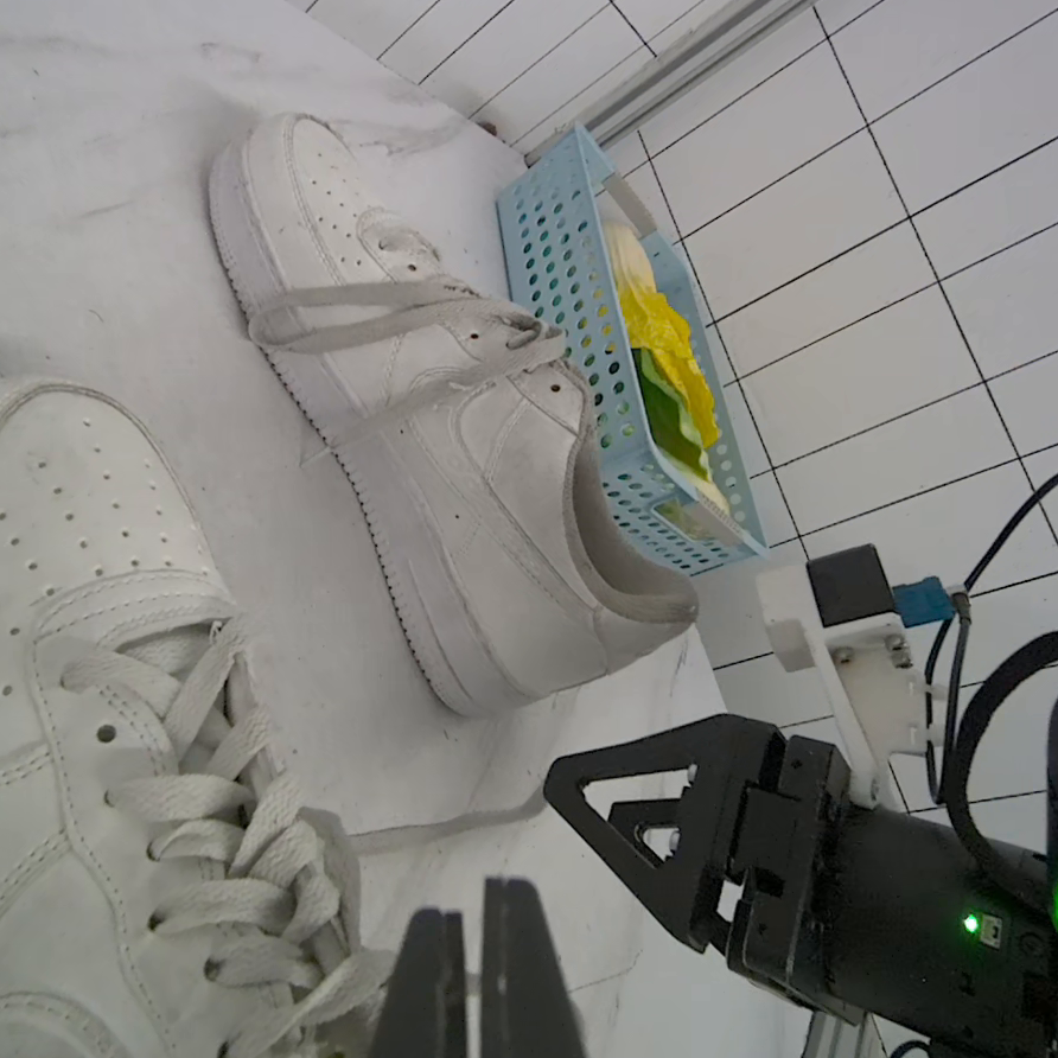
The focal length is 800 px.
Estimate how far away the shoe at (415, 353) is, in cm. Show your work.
Physical size ≈ 25.3 cm
Edge pixels: (292, 115), (584, 681)
Apparent size = √((584 - 292)² + (681 - 115)²) = 637 px
Distance from the camera = focal length × physical size / apparent size = 800 × 25.3 / 637 = 31.8 cm
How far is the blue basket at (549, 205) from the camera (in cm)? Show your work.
Physical size ≈ 30.5 cm
Edge pixels: (542, 157), (730, 561)
Apparent size = √((730 - 542)² + (561 - 157)²) = 446 px
Distance from the camera = focal length × physical size / apparent size = 800 × 30.5 / 446 = 54.7 cm
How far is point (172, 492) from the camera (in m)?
0.217
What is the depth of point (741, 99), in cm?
67.5
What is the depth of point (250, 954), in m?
0.147
